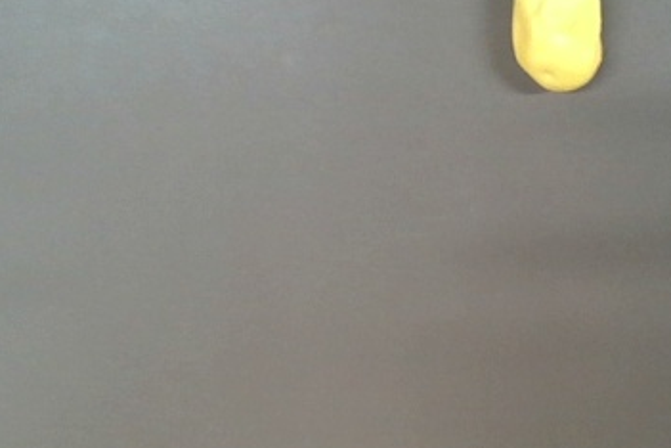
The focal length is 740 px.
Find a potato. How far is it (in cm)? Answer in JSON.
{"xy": [561, 23], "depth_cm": 49.1}
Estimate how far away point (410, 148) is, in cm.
57.3
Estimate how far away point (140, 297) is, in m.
0.62
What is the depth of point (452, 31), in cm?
54.7
